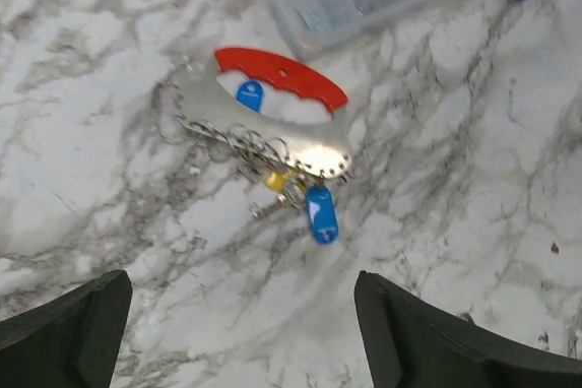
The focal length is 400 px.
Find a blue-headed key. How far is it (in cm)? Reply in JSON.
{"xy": [320, 214], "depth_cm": 32.2}
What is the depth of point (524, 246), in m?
0.346
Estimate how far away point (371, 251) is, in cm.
33.1
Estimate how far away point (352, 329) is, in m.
0.324
